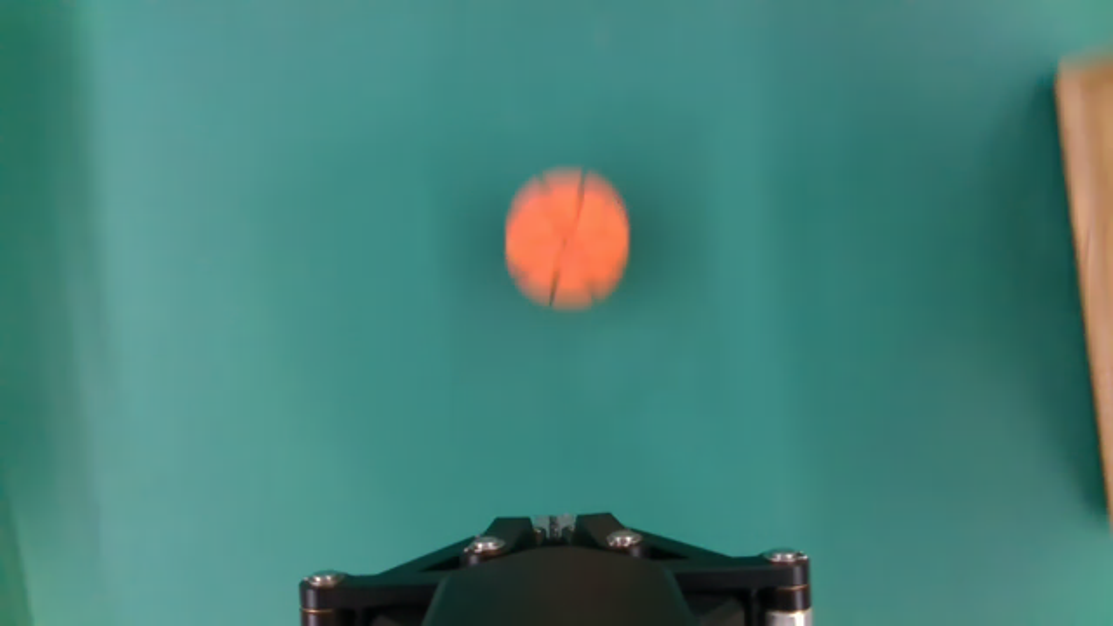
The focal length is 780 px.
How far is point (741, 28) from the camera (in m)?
0.41
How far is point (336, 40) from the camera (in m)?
0.41
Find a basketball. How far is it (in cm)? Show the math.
Location: (566, 223)
Edge pixels: (506, 239), (628, 239)
Size in the image = 628 − 506 = 122 px
Actual size ≈ 5.8 cm
Depth = focal length × actual size ÷ size in the image = 780 × 5.8 ÷ 122 = 37.1 cm
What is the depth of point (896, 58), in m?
0.41
